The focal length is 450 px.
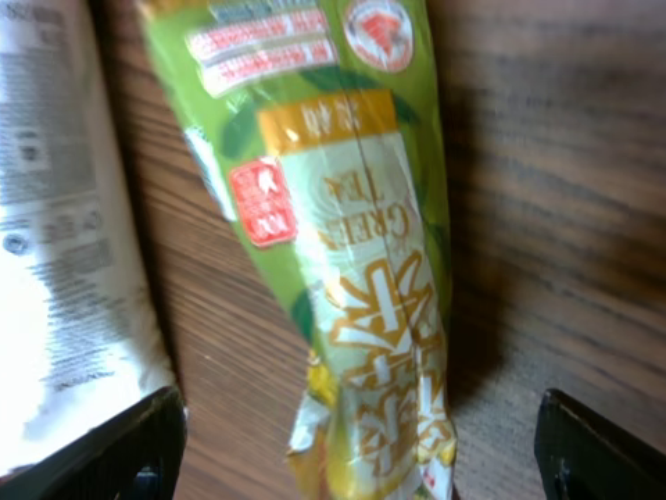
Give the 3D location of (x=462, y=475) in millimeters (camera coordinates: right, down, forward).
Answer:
(45, 77, 151)

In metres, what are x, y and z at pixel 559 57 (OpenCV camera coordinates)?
(0.054, -0.046, 0.103)

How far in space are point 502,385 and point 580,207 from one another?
5.9 cm

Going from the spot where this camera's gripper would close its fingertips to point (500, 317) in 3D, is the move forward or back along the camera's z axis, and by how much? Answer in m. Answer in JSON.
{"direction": "forward", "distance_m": 0.034}

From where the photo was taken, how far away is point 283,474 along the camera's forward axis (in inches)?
7.76

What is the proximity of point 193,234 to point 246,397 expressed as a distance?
0.240 ft

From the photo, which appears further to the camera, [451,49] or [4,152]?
[4,152]

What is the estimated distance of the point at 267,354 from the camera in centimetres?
18.1

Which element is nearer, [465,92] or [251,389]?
[465,92]

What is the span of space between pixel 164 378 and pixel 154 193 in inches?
3.22

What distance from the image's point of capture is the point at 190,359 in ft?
0.675

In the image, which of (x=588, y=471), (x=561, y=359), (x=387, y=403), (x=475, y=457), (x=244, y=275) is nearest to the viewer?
(x=588, y=471)

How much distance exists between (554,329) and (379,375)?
5.9 centimetres

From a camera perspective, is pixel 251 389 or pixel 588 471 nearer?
pixel 588 471

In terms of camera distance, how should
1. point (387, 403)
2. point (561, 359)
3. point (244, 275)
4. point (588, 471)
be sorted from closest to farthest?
point (588, 471)
point (387, 403)
point (561, 359)
point (244, 275)

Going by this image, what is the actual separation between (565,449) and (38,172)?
16.5cm

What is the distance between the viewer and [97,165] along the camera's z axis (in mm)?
166

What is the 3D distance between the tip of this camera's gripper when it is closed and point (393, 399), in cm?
0.9

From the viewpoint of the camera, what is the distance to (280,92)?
86mm

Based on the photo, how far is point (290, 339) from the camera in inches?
6.75

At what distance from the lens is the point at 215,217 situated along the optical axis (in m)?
0.172

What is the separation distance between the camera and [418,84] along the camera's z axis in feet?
0.316

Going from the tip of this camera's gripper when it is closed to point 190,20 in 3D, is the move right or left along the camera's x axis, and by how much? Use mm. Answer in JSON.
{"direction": "left", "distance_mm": 32}

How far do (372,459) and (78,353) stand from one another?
128mm

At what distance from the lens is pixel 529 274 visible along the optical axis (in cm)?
12.1

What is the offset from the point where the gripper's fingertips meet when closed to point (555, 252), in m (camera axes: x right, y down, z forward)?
(0.054, -0.034, 0.021)

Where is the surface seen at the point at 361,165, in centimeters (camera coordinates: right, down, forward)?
(0.6, -1.7, 9.0)
